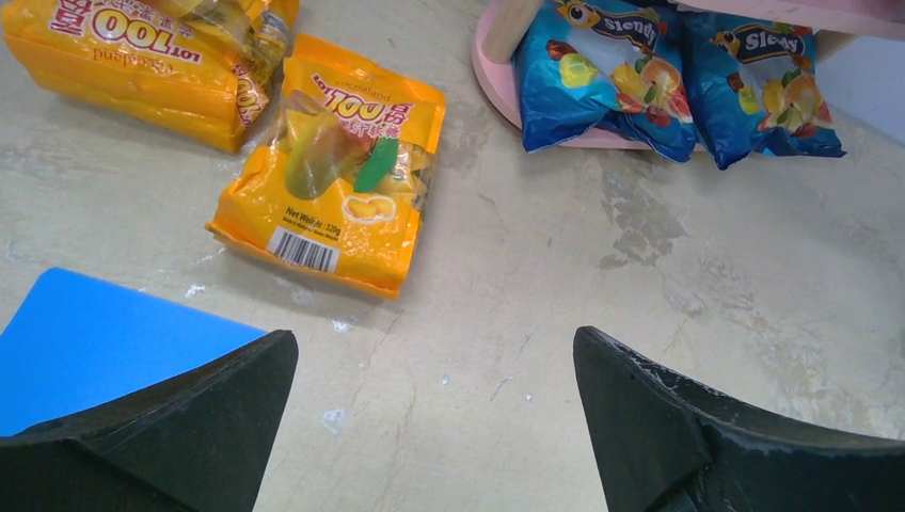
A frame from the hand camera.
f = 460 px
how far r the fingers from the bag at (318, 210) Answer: About 0.18 metres.
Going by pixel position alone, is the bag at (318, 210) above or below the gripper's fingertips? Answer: Above.
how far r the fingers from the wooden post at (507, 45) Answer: About 0.34 metres.
